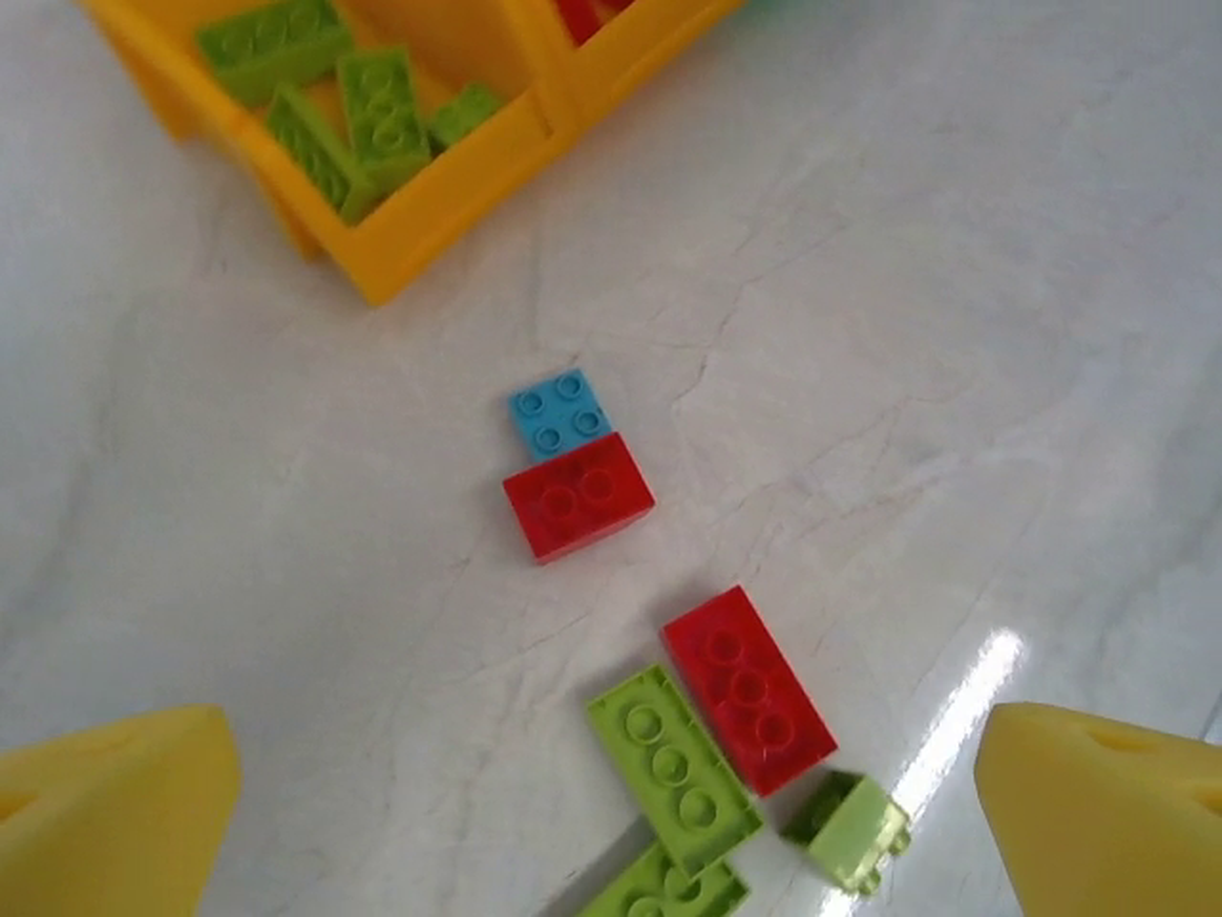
If the small lime green block @ (850, 822) were knocked directly away from the blue brick @ (558, 415), would it slide toward the right or left edge of the picture?
A. right B. left
A.

If a person looks straight into the lens, is the blue brick @ (558, 415) on their right side relative to the small lime green block @ (850, 822)?
A. yes B. no
A.

If the items were numbered upward starting from the bottom of the picture, which of the blue brick @ (558, 415) or the small lime green block @ (850, 822) gets the larger number?
A. the small lime green block B. the blue brick
B.

